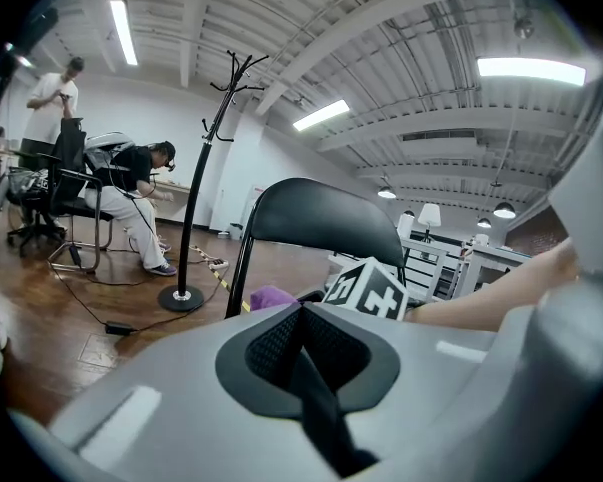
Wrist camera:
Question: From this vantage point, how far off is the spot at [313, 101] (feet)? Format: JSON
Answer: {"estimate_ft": 7.2}

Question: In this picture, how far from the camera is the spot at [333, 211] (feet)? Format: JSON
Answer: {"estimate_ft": 1.2}

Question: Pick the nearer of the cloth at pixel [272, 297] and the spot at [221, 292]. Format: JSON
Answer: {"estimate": "cloth at pixel [272, 297]"}

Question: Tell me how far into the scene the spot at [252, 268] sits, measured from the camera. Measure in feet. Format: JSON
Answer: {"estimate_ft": 5.6}

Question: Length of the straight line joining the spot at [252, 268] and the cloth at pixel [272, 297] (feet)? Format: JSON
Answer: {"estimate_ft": 5.1}

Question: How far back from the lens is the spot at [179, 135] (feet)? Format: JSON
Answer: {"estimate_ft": 6.1}

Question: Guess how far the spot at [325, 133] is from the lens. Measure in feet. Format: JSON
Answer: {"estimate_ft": 10.6}

